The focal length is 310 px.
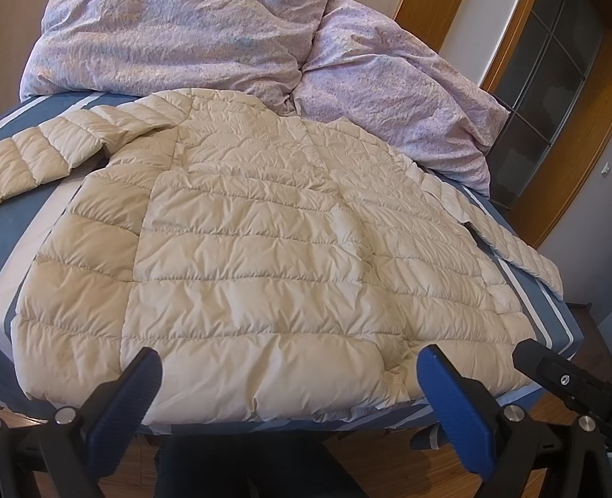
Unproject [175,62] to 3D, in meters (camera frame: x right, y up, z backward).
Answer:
(-0.256, 0.379, -0.493)

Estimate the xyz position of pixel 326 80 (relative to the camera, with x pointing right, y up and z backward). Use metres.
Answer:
(0.048, 0.367, -0.596)

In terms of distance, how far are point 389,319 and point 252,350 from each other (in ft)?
0.351

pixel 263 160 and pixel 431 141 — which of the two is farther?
pixel 431 141

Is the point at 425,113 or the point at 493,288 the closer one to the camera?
the point at 493,288

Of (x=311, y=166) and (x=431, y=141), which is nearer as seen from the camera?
(x=311, y=166)

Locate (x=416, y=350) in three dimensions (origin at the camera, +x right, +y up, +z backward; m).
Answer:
(0.089, -0.080, -0.225)

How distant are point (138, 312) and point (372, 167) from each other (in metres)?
0.431

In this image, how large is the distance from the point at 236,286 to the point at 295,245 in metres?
0.066

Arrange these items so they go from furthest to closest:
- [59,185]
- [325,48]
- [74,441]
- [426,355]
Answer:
[325,48] → [59,185] → [426,355] → [74,441]

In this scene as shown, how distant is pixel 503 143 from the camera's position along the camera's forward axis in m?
1.275

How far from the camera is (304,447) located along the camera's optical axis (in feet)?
1.263

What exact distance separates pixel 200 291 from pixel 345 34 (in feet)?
2.025

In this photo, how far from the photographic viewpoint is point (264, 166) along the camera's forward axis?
33.7 cm

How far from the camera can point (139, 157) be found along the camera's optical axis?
0.275 metres

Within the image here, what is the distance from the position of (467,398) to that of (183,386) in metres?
0.147

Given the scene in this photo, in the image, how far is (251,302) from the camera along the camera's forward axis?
7.75 inches

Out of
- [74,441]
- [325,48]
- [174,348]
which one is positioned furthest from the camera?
[325,48]

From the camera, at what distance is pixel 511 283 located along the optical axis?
1.416 feet

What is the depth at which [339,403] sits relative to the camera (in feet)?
0.565

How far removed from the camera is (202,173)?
0.960ft

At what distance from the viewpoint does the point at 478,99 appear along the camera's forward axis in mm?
650

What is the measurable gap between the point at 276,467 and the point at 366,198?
0.383 metres
